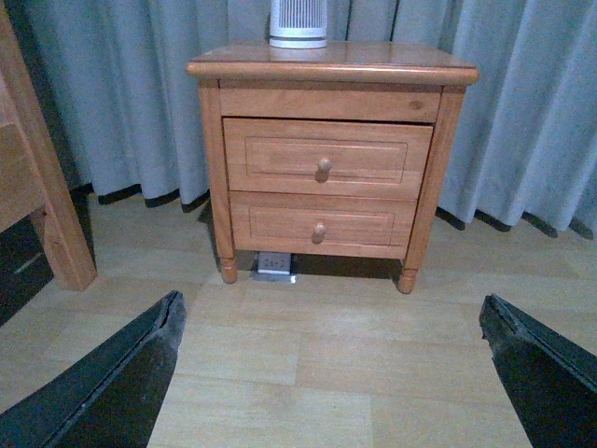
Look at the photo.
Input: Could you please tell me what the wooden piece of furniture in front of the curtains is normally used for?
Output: It is normally used for storing things in its drawers.
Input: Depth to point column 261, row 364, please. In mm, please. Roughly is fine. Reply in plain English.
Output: Depth: 686 millimetres.
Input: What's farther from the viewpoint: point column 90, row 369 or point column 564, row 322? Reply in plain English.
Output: Point column 564, row 322 is the farther one.
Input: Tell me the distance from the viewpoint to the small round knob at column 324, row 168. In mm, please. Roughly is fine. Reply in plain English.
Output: That's 672 millimetres.
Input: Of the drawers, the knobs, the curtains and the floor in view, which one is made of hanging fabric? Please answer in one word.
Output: Curtains
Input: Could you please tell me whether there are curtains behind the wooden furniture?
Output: Yes, there are blue-grey curtains hanging behind it.
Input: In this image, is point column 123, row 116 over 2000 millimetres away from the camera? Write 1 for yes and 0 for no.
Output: 0
